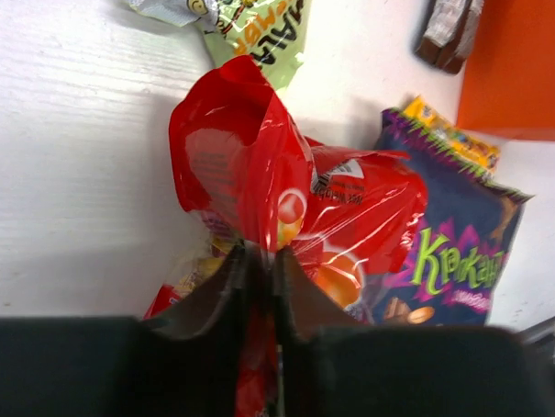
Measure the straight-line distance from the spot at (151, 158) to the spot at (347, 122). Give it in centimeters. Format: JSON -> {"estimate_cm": 13.1}
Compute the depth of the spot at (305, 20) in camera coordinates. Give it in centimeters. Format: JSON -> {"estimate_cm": 19.5}
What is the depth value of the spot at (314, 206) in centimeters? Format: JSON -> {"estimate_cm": 14.8}
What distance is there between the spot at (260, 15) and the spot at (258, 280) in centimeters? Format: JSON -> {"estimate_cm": 12.0}
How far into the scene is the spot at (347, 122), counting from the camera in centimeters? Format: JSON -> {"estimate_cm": 24.1}
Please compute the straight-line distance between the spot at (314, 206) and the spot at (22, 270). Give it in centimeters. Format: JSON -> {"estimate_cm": 12.8}
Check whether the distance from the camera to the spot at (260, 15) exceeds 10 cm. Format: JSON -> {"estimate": true}
